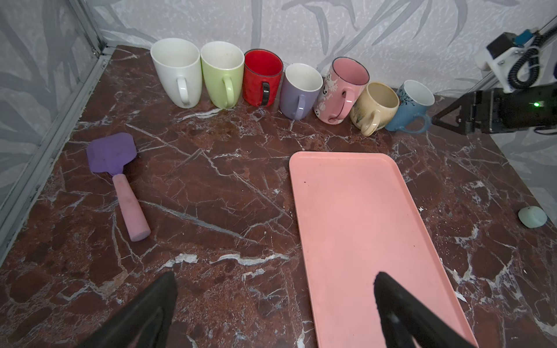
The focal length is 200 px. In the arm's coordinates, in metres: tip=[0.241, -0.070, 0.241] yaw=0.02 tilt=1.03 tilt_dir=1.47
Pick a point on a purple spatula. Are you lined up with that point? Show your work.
Purple spatula: at (111, 151)
Spot straight below the gripper: (242, 297)
Gap right in the image ≈ -0.236 m
Gap up in the image ≈ 0.197 m
Image right, in the arm's axes = (cos(yaw), sin(yaw)) = (cos(0.02), sin(0.02)) = (1.000, 0.020)
Image up, in the arm's axes = (-sin(yaw), cos(yaw)) = (-0.020, 1.000)
Move = gap right × image right + gap up × image up = -0.236 × (1.000, 0.020) + 0.197 × (-0.020, 1.000) = (-0.240, 0.192) m
Target = tip + move = (0.241, -0.070) + (-0.240, 0.192) = (0.001, 0.122) m
Distance to move = √((-0.240)² + 0.192²) = 0.307 m
Lined up (within 0.02 m)? 0.307 ≥ 0.02, so no
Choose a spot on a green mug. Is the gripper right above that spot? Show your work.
Green mug: at (221, 54)
Spot straight below the gripper: (242, 297)
Gap right in the image ≈ -0.085 m
Gap up in the image ≈ 0.406 m
Image right, in the arm's axes = (cos(yaw), sin(yaw)) = (cos(0.02), sin(0.02)) = (1.000, 0.020)
Image up, in the arm's axes = (-sin(yaw), cos(yaw)) = (-0.020, 1.000)
Move = gap right × image right + gap up × image up = -0.085 × (1.000, 0.020) + 0.406 × (-0.020, 1.000) = (-0.093, 0.404) m
Target = tip + move = (0.241, -0.070) + (-0.093, 0.404) = (0.148, 0.334) m
Distance to move = √((-0.093)² + 0.404²) = 0.415 m
Lined up (within 0.02 m)? 0.415 ≥ 0.02, so no
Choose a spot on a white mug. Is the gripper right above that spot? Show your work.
White mug: at (175, 54)
Spot straight below the gripper: (242, 297)
Gap right in the image ≈ -0.169 m
Gap up in the image ≈ 0.379 m
Image right, in the arm's axes = (cos(yaw), sin(yaw)) = (cos(0.02), sin(0.02)) = (1.000, 0.020)
Image up, in the arm's axes = (-sin(yaw), cos(yaw)) = (-0.020, 1.000)
Move = gap right × image right + gap up × image up = -0.169 × (1.000, 0.020) + 0.379 × (-0.020, 1.000) = (-0.177, 0.376) m
Target = tip + move = (0.241, -0.070) + (-0.177, 0.376) = (0.064, 0.306) m
Distance to move = √((-0.177)² + 0.376²) = 0.416 m
Lined up (within 0.02 m)? 0.416 ≥ 0.02, so no
